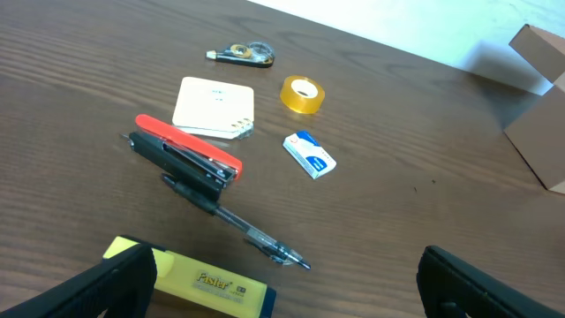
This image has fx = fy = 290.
Fingertips: closer than 200 mm to the tape roll at <303, 94>?
No.
Fingertips: closer than 200 mm to the yellow highlighter at <200, 283>?
Yes.
Fingertips: closer than 72 mm to the pen at <274, 247>?
No.
